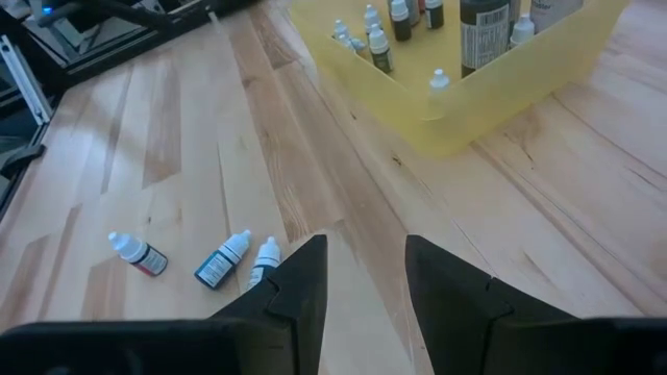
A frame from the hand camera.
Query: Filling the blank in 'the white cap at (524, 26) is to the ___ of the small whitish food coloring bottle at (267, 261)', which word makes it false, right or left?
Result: left
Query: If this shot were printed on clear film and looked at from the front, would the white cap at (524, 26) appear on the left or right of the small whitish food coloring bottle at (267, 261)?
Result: right
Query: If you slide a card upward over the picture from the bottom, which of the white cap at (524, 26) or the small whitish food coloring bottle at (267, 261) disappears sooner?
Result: the small whitish food coloring bottle
